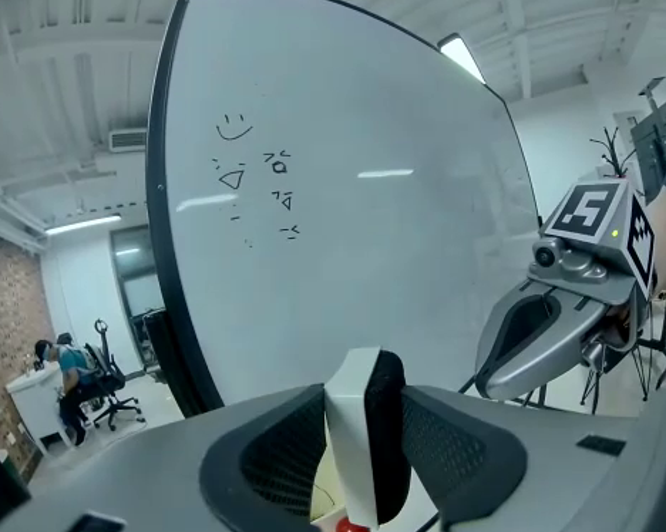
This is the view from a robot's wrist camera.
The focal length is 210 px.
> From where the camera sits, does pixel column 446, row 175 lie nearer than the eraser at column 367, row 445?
no
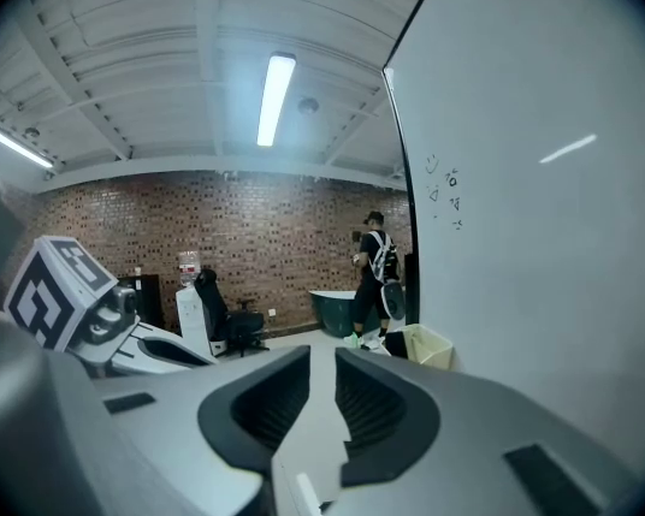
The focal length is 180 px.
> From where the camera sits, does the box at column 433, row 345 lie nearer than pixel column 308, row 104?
yes
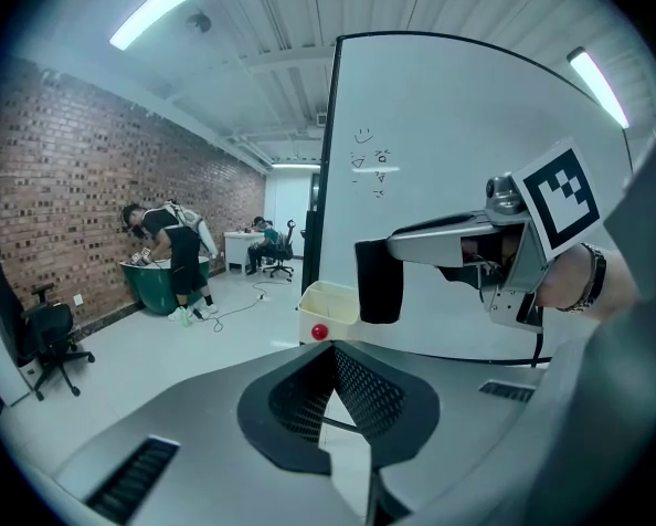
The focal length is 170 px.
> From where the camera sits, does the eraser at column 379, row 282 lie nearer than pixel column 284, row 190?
yes
